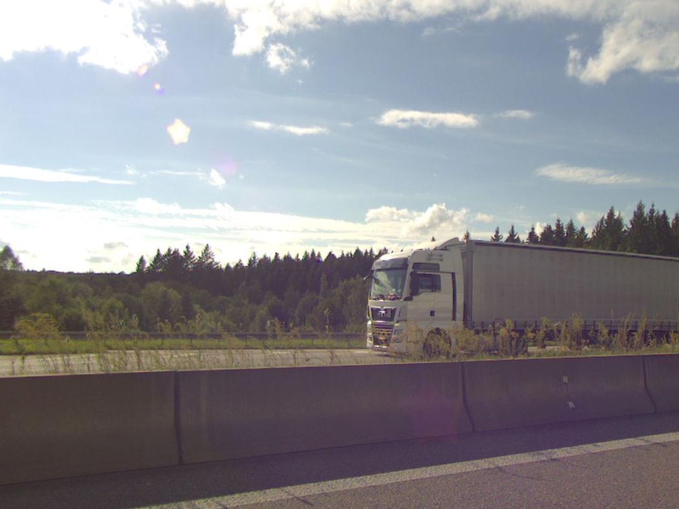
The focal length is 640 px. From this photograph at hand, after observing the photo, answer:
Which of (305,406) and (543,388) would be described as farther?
(543,388)

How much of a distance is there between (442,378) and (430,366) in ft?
0.77

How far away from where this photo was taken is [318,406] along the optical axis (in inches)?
265

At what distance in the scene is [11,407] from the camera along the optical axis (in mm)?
5405

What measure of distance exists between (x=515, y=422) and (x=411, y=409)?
1.43 m

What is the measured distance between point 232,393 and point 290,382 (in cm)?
62

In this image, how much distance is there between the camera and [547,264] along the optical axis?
24.2 m

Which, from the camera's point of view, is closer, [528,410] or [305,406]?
[305,406]

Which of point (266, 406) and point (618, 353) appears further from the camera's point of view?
point (618, 353)

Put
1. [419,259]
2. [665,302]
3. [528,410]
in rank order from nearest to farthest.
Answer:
[528,410] → [419,259] → [665,302]

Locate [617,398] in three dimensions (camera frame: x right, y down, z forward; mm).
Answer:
(4000, 1984, 8890)

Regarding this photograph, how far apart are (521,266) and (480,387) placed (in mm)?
16381

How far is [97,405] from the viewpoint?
5.67 meters

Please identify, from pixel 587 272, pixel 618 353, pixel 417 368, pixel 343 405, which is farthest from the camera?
pixel 587 272

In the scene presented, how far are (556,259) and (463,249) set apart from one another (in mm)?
4543

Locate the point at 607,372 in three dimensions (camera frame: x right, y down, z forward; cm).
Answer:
(392, 166, 906)

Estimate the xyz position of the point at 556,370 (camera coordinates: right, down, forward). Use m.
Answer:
(2.99, 1.53, 8.53)

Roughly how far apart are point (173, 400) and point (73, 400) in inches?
35.1

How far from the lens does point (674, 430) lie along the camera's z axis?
729 centimetres

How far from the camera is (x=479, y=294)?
22530mm

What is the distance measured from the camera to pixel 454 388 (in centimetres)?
767

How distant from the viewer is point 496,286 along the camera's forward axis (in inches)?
910

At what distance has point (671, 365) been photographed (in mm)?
9784
